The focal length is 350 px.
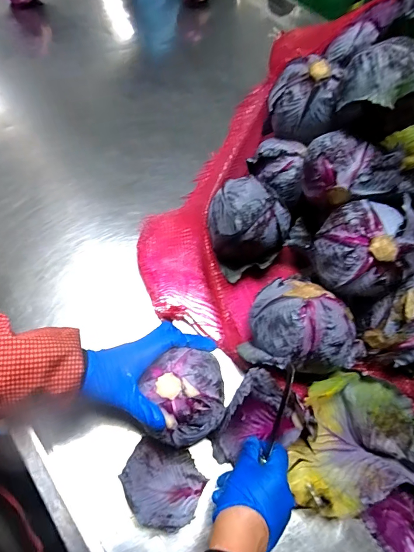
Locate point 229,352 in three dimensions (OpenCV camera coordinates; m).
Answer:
(0.033, 0.111, 0.508)

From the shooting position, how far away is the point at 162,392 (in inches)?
14.91

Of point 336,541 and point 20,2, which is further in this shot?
point 20,2

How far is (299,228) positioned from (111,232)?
31.3 centimetres

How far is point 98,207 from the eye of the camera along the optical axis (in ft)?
2.06

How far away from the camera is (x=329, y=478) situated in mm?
412

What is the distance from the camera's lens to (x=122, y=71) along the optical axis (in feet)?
3.02

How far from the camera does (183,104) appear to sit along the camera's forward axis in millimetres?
796

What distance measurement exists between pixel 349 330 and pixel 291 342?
7.6cm

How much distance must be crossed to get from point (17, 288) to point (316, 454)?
0.49 meters

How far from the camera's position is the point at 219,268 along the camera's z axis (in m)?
0.53

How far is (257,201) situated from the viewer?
0.49 meters

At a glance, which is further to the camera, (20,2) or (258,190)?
(20,2)

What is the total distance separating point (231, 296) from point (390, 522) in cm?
33.9

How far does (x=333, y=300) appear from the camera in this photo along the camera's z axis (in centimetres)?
43.5

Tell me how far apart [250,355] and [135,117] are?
578mm

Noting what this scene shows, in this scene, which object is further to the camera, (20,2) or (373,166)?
(20,2)

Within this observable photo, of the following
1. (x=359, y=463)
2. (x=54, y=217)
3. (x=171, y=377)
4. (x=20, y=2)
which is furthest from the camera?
(x=20, y=2)

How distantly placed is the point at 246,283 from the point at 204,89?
0.52 meters

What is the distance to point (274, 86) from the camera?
1.775 feet

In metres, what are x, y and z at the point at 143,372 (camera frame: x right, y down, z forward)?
(-0.072, 0.110, 0.400)

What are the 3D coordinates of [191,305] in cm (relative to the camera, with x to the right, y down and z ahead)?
(-2.4, 4.6, 54.3)

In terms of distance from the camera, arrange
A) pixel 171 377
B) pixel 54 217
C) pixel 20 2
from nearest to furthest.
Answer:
pixel 171 377, pixel 54 217, pixel 20 2
